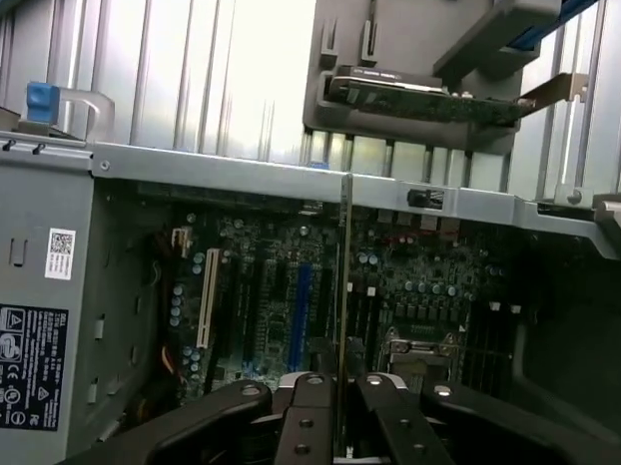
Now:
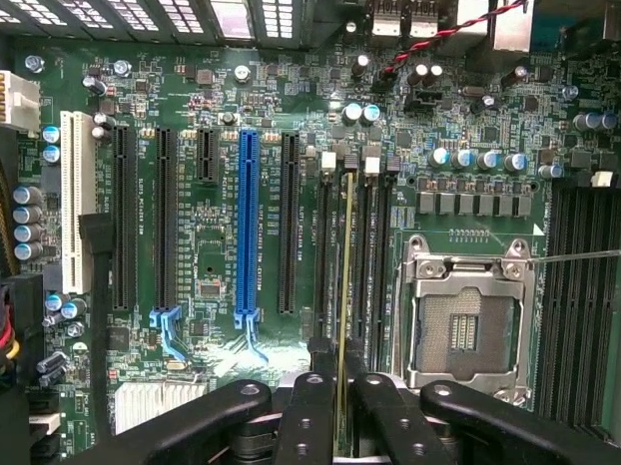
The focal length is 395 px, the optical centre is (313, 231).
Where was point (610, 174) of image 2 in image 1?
[499, 303]
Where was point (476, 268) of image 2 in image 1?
[425, 349]
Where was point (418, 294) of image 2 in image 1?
[391, 361]
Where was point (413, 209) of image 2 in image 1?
[392, 312]
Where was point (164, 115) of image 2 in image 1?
[258, 250]
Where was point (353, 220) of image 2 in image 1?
[358, 315]
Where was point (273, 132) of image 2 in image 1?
[317, 264]
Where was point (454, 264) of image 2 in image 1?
[413, 345]
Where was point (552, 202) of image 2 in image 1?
[471, 313]
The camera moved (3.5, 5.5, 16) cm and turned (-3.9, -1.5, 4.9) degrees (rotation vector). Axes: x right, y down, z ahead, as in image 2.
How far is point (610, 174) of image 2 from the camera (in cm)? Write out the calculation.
Match in image 1: (499, 303)
Lens distortion: small
Corrected for the turn = (499, 303) rotated by (3.9, 1.5, -4.9) degrees = (514, 260)
Parallax in x = 514 - 610 = -96 px
Pixels from centre = 514 - 313 = 201 px
Depth = (focal length × move right - pixels from centre × move ahead) / parallax = (395 × 3.5 - 201 × 16) / (-96) = (1382.5 - 3216) / (-96) = -1833.5 / (-96) = 19.1 cm
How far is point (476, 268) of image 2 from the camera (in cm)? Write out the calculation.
Match in image 1: (425, 349)
Lens distortion: small
Corrected for the turn = (425, 349) rotated by (3.9, 1.5, -4.9) degrees = (443, 311)
Parallax in y = 311 - 268 = 43 px
Pixels from centre = 311 - 231 = 80 px
Depth = (focal length × move down - pixels from centre × move ahead) / parallax = (395 × 5.5 - 80 × 16) / 43 = (2172.5 - 1280) / 43 = 892.5 / 43 = 20.8 cm
